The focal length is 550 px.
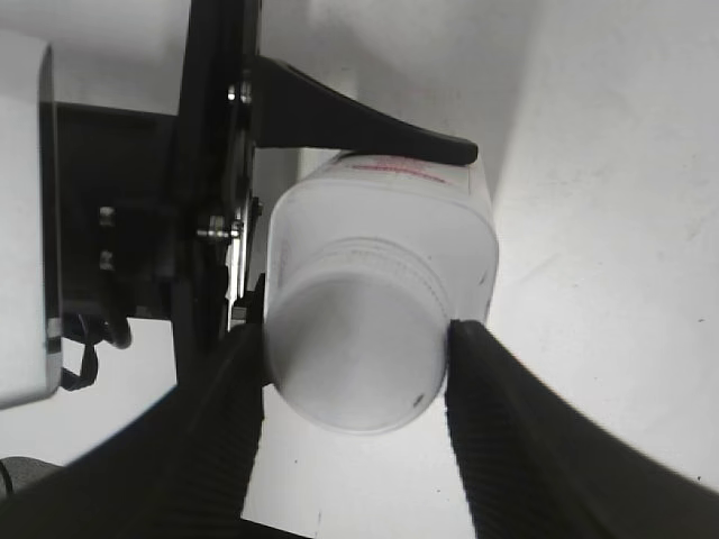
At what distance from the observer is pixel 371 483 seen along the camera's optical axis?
27.9 centimetres

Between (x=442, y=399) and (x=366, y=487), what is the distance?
67 millimetres

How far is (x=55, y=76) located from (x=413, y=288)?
219 millimetres

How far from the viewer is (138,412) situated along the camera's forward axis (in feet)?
0.980

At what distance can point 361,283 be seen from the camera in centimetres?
11.2

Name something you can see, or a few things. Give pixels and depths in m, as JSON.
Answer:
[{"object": "round white cap", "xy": [354, 348], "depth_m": 0.115}]

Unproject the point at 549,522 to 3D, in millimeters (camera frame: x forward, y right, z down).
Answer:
(65, 22, 32)

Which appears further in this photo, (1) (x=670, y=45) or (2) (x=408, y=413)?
(1) (x=670, y=45)

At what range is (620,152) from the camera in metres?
0.202

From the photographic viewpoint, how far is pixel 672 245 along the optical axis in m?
0.208

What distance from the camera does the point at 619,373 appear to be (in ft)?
0.751

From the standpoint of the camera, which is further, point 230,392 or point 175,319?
point 175,319

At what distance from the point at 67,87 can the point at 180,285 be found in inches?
5.66

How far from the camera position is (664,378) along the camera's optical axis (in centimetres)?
22.5

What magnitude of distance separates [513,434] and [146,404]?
0.262 m

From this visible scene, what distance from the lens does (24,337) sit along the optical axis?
0.341ft

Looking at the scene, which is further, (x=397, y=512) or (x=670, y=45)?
(x=397, y=512)

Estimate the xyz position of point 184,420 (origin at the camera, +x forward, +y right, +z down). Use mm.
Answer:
(81, -26, 25)
